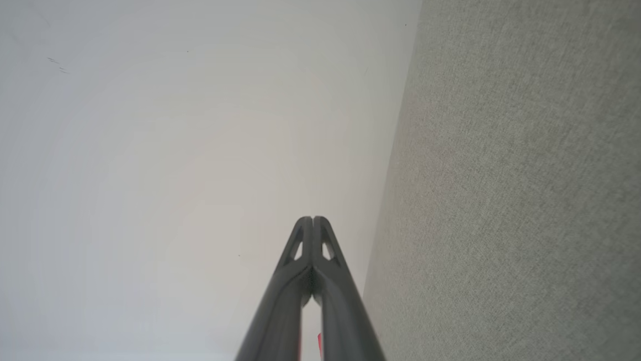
> What's the depth of the spot at (271, 150) in this frame?
61.4 centimetres
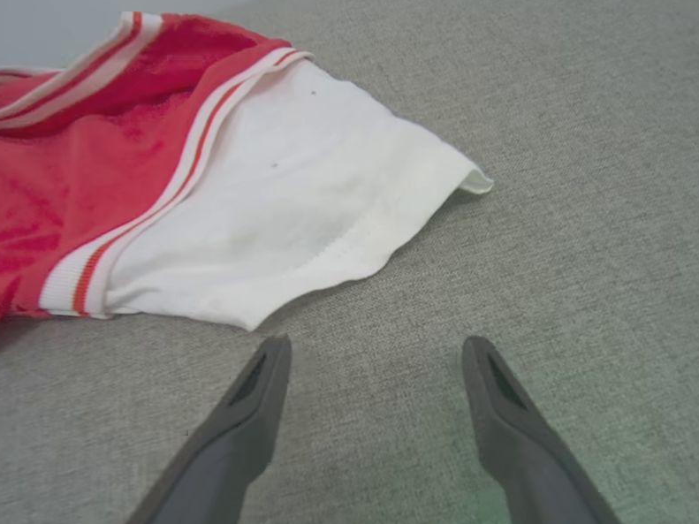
> What's the depth of the spot at (666, 257) in this frame?
12.3 centimetres
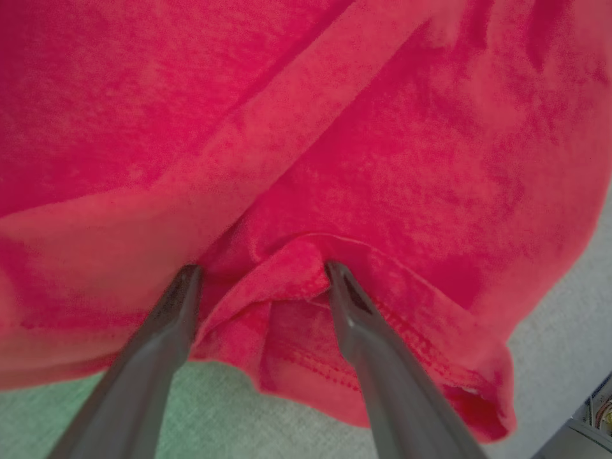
> What's the depth of the spot at (607, 280) in this frame?
14.2 centimetres
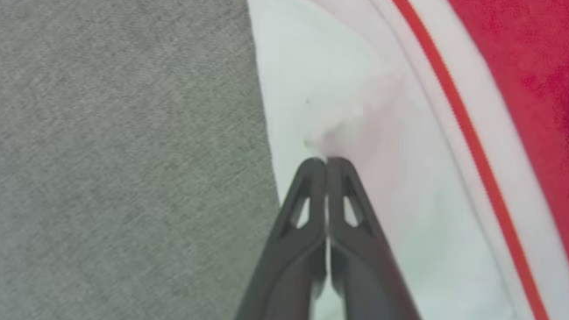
> What's the depth of the spot at (508, 3) in this frame?
11.9 centimetres
